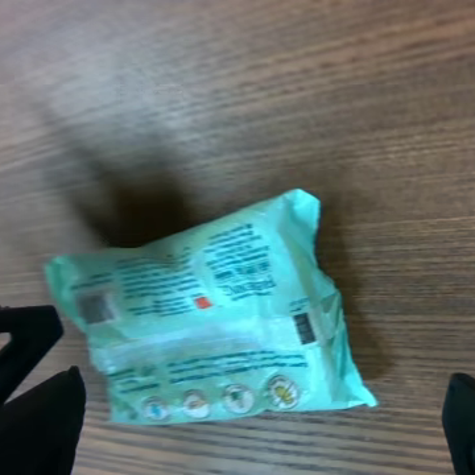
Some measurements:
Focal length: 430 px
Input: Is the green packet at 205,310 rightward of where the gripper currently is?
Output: no
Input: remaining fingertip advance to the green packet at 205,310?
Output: 59 mm forward.
